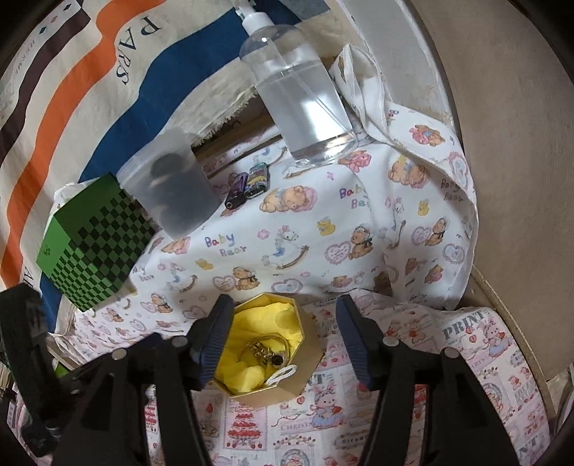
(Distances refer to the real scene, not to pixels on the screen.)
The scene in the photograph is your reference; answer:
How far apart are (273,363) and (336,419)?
3.27 inches

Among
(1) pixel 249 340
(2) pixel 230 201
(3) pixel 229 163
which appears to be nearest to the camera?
(2) pixel 230 201

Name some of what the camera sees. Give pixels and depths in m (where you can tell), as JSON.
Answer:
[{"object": "green box", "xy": [93, 247]}, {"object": "gold octagonal box", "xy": [283, 384], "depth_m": 0.154}]

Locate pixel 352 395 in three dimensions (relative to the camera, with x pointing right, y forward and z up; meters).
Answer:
(0.059, 0.151, -0.135)

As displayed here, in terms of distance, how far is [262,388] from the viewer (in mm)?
163

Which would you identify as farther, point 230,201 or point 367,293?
point 367,293

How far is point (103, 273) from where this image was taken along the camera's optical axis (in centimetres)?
19.9

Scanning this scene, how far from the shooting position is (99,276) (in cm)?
19.8

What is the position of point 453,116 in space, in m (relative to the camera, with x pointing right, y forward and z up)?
(0.160, 0.137, 0.120)

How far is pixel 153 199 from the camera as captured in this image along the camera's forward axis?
0.642 feet

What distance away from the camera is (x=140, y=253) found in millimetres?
273

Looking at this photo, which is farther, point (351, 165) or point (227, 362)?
point (227, 362)

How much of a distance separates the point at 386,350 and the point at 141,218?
1.186 feet

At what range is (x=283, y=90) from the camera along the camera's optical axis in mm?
171

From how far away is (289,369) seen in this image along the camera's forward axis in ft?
0.505

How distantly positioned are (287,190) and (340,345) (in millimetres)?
160

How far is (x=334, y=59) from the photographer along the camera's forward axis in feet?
0.535
